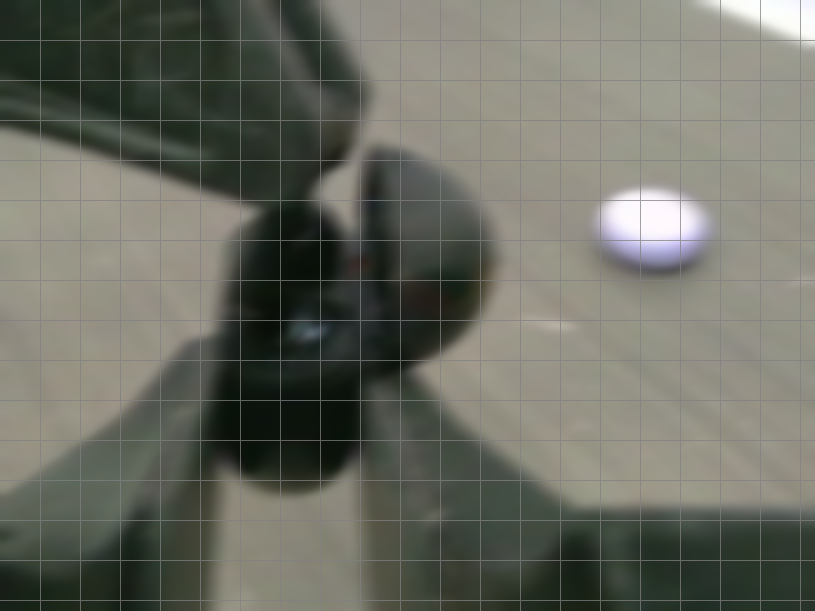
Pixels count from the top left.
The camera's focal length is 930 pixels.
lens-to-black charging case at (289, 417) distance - 12.0 centimeters
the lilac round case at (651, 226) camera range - 43.3 centimeters
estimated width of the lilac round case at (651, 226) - 5.0 centimeters
